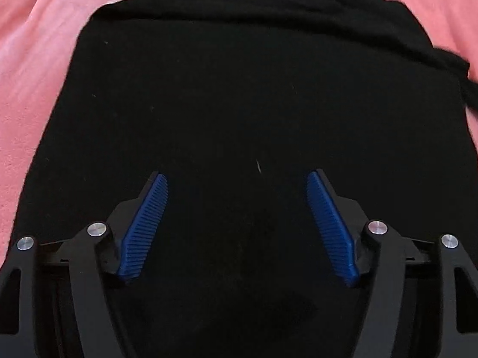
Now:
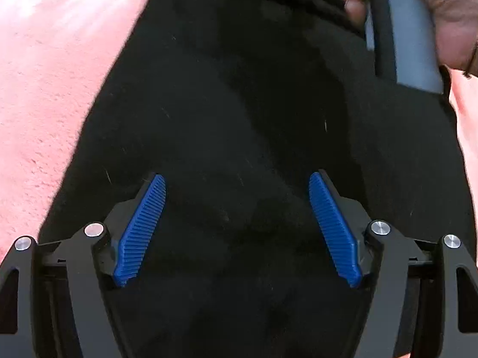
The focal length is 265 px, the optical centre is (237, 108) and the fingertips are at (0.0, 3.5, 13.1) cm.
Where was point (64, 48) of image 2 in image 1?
[15, 118]
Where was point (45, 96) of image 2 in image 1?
[3, 167]
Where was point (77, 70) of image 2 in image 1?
[24, 139]
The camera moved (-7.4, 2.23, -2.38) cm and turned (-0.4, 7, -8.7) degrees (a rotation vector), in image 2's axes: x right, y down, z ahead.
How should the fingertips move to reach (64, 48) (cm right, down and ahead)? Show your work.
In image 1: (15, 118)
Lens distortion: too large to triangulate
Estimated depth ≈ 16.3 cm
Right of the camera ≈ -12.9 cm
Down from the camera ≈ -4.5 cm
Offset = (right, down, depth) - fingertips = (-12.9, -4.5, 16.3) - (0.0, 3.5, 13.1) = (-12.9, -8.0, 3.2) cm
Is that point where the fingertips would close? no
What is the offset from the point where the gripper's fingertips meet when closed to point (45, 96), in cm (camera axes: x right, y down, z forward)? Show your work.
In image 1: (3, 167)
Lens distortion: too large to triangulate
Estimated depth ≈ 14.1 cm
Right of the camera ≈ -12.7 cm
Down from the camera ≈ -0.7 cm
Offset = (right, down, depth) - fingertips = (-12.7, -0.7, 14.1) - (0.0, 3.5, 13.1) = (-12.7, -4.2, 1.0) cm
Is that point where the fingertips would close? no
